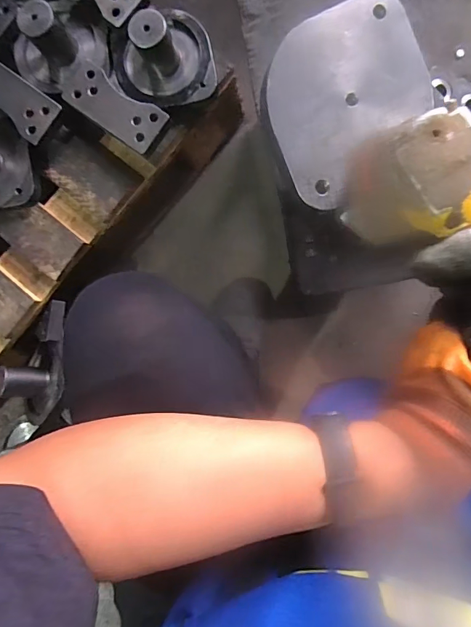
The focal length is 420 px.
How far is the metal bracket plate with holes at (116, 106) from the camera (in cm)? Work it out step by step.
Edge pixels: (62, 70), (157, 136)
Physical size ~ 15.6 cm
Size in the image = sqrt((157 - 62)**2 + (136 - 70)**2) = 116 px
Distance from the camera = focal length * physical size / size in the image = 420 * 15.6 / 116 = 56.5 cm
